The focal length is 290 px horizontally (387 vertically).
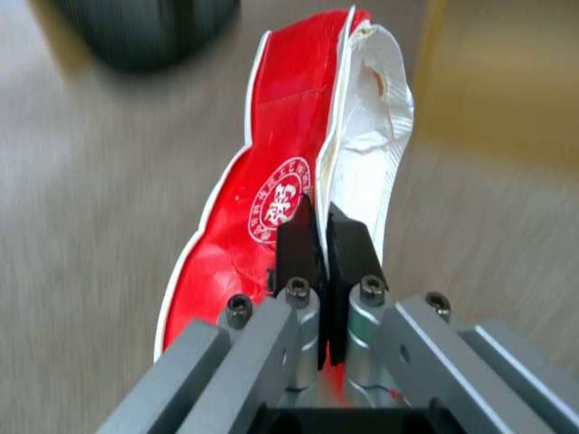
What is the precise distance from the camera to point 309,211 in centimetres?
13.0

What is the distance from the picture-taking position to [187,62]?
58.9 centimetres

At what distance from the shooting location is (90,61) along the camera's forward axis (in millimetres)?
627

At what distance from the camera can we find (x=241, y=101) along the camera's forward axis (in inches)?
19.74
